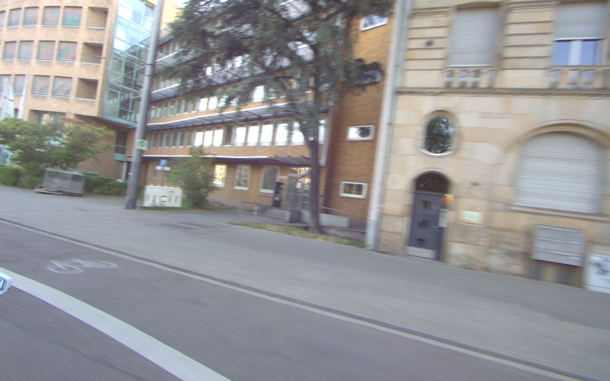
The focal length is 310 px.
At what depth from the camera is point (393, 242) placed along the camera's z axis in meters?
10.5

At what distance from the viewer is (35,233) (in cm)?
689

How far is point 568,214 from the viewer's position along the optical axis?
30.2 ft

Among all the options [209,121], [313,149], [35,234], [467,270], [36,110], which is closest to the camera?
[35,234]

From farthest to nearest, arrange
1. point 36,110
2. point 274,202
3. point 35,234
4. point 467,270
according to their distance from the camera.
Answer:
point 36,110 > point 274,202 > point 467,270 > point 35,234

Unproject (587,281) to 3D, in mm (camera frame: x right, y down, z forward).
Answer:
(7905, 2231, 8815)

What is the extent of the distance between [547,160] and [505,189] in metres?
1.50

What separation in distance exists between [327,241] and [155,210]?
8613mm

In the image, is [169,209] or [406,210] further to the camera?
[169,209]

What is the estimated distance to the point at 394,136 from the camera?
10781 millimetres

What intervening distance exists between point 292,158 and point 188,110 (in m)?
14.5

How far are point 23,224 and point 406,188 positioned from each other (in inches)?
425

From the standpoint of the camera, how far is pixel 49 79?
32.2 m

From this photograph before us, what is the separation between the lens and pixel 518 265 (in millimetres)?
9529

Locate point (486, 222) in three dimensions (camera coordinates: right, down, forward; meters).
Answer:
(5.64, 0.71, 9.84)

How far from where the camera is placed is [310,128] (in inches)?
427

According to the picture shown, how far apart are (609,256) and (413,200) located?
5.45m

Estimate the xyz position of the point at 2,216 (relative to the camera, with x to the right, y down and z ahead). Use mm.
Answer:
(-8188, 440, 8441)

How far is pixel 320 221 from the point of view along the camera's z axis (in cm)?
1604

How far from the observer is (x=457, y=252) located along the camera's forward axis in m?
9.89

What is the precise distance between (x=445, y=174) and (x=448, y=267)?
285cm

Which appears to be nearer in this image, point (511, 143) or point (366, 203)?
point (511, 143)

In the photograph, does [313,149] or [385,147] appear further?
[313,149]
